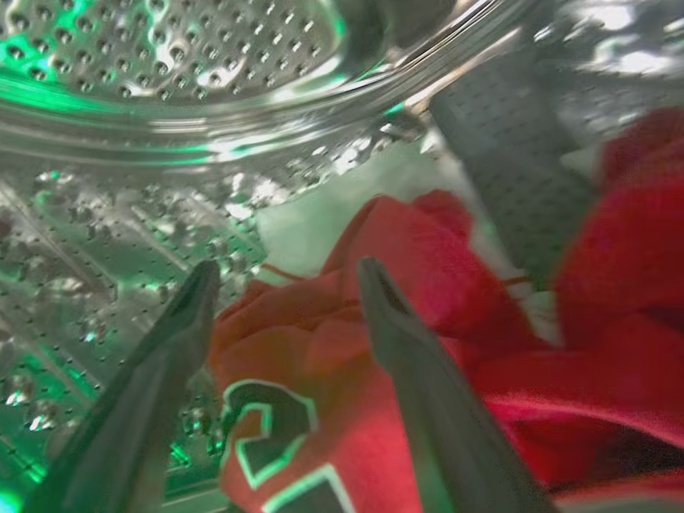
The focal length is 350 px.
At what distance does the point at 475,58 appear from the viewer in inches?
10.93

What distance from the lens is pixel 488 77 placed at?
267 millimetres

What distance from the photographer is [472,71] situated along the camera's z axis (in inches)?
10.79

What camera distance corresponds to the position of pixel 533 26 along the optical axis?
26.3cm

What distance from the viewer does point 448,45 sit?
0.291 m

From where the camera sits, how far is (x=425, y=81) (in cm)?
29.0
